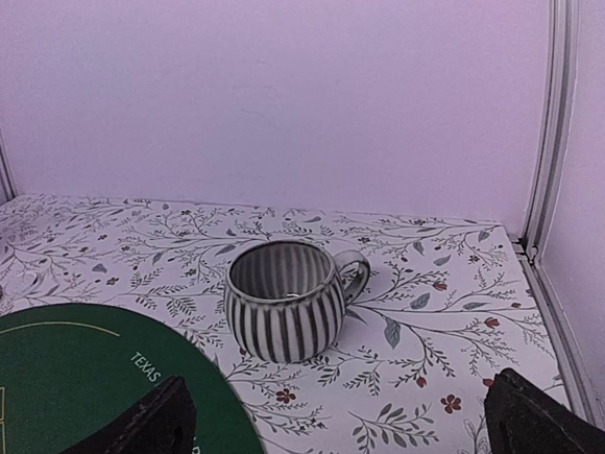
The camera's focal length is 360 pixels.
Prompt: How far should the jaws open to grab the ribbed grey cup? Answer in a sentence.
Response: The ribbed grey cup has a width of 9.3 centimetres.

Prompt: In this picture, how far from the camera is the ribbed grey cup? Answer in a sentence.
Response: The range from the camera to the ribbed grey cup is 24.1 centimetres.

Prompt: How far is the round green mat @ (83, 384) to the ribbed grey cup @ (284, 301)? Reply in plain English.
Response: Straight-line distance, the round green mat to the ribbed grey cup: 20.6 centimetres.

